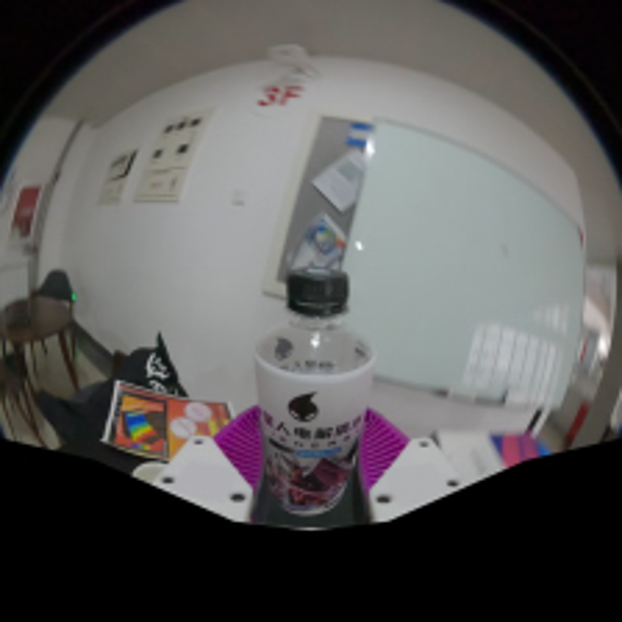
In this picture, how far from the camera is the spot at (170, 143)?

Measured from the camera, the spot at (170, 143) is 119.0 cm away.

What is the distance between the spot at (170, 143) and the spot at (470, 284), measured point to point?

distance from the spot at (170, 143) to the spot at (470, 284) is roughly 196.1 cm

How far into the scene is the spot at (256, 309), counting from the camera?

Along the camera's viewing axis, the spot at (256, 309) is 120.9 cm out.

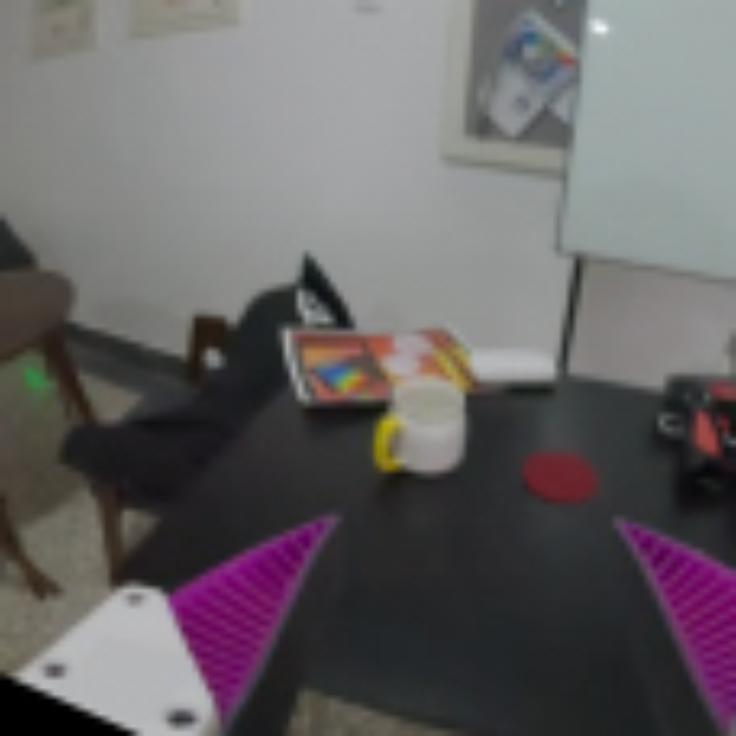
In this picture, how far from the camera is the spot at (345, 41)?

Measured from the camera, the spot at (345, 41) is 143.5 cm away.

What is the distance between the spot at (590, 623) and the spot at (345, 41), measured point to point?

distance from the spot at (590, 623) to the spot at (345, 41) is roughly 155.1 cm

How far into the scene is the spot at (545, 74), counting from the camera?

Along the camera's viewing axis, the spot at (545, 74) is 125.7 cm out.

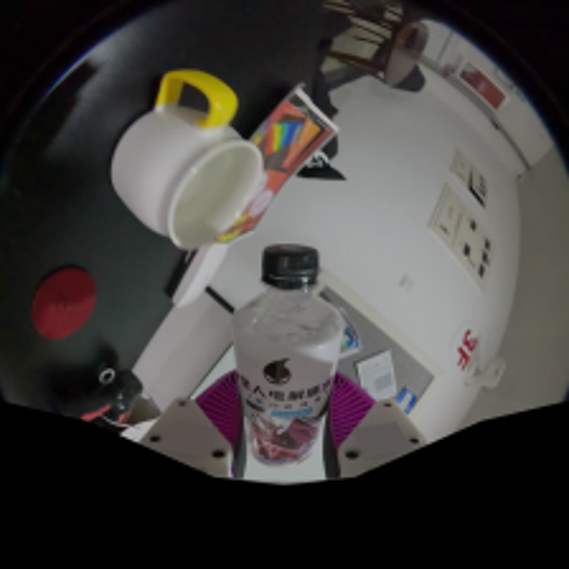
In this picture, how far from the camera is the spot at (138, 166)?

Measured from the camera, the spot at (138, 166) is 9.1 cm away.

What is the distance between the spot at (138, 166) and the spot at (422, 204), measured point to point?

distance from the spot at (138, 166) to the spot at (422, 204) is roughly 160.7 cm

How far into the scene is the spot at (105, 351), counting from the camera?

Along the camera's viewing axis, the spot at (105, 351) is 23.6 cm out.

